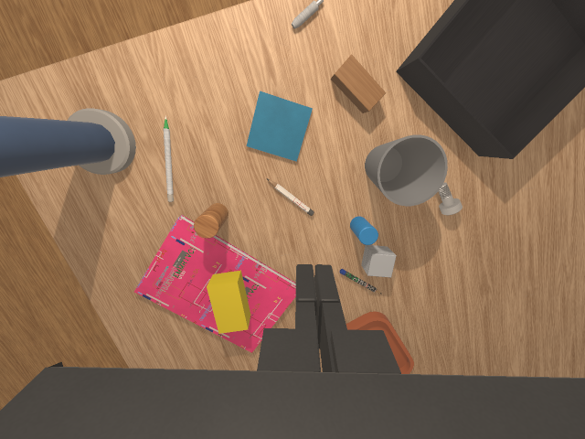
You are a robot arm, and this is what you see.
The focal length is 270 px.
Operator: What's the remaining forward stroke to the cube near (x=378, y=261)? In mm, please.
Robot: Something like 253 mm.
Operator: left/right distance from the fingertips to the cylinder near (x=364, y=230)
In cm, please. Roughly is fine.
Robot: Roughly 9 cm to the right for the cylinder near (x=364, y=230).
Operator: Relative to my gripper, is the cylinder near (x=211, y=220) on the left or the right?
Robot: Left, no doubt.
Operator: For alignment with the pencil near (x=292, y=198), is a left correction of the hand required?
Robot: Yes
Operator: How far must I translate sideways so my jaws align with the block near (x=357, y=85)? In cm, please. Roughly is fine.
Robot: About 7 cm to the right.
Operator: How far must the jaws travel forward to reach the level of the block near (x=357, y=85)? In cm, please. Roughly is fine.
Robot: I'd say 27 cm.
